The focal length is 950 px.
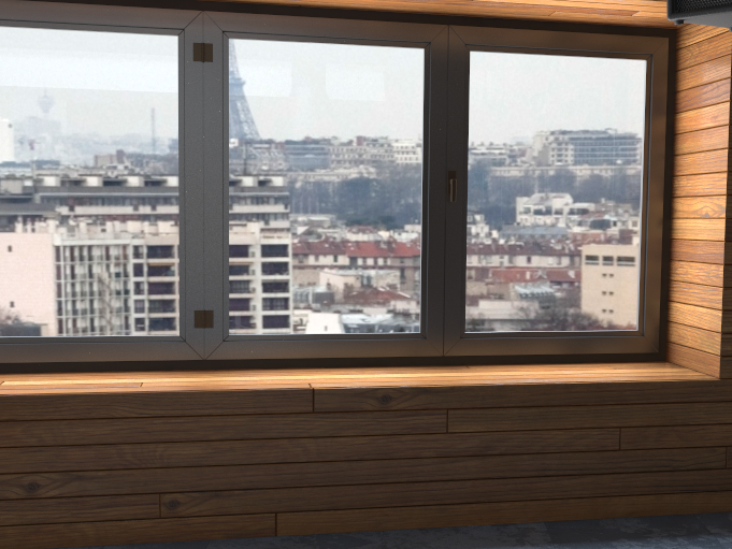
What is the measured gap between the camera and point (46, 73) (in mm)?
3654

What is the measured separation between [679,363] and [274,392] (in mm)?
1739

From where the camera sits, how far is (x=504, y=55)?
12.8 feet

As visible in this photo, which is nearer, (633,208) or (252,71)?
(252,71)

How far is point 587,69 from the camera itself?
13.0ft

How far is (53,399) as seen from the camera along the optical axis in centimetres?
326

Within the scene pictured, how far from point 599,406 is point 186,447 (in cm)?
152

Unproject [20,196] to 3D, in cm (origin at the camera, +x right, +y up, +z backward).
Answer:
(-129, 29, -367)

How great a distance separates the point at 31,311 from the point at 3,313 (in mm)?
99

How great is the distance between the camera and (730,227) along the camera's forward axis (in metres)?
3.58

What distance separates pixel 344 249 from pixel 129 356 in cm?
93

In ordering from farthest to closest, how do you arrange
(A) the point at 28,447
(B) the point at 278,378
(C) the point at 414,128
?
1. (C) the point at 414,128
2. (B) the point at 278,378
3. (A) the point at 28,447

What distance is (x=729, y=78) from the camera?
3.56 metres

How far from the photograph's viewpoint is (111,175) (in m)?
3.71

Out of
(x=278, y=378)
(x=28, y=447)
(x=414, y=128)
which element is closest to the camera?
(x=28, y=447)

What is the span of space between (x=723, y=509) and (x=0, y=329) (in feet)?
9.41

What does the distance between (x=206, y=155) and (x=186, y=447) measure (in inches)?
44.5

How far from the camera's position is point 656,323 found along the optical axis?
4.04m

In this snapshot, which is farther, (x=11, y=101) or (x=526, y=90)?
(x=526, y=90)

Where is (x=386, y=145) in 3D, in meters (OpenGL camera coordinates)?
(0.08, 0.52, -3.85)

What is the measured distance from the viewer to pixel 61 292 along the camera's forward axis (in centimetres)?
371

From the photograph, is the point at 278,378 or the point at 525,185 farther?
the point at 525,185

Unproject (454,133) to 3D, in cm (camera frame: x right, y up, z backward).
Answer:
(36, 57, -387)
